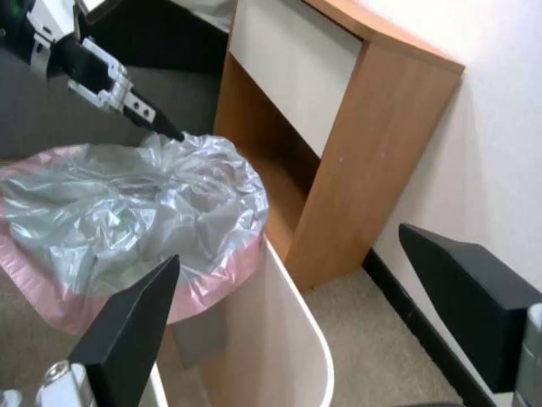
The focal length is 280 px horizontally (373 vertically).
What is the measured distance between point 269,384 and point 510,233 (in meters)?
0.507

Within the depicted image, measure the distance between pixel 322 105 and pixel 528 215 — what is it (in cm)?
40.4

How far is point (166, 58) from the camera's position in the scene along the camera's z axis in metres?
0.692

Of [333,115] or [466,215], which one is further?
[466,215]

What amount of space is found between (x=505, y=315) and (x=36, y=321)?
23.63 inches

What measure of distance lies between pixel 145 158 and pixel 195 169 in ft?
0.187

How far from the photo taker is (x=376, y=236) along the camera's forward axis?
737 millimetres

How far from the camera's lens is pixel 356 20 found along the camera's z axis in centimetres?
35.5

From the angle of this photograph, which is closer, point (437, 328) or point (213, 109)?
point (437, 328)

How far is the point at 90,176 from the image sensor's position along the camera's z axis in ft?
0.883

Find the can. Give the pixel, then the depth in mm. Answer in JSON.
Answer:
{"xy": [271, 322], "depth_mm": 297}

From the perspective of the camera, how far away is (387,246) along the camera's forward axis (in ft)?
2.377

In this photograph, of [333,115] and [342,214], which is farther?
[342,214]

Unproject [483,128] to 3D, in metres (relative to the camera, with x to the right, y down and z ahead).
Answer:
(0.411, -0.113, 0.533)

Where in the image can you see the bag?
(124,215)

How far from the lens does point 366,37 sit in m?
0.362

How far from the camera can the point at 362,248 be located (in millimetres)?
723

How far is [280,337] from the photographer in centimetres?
28.7

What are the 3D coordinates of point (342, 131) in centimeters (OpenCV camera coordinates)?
(11.2, -8.8, 43.5)
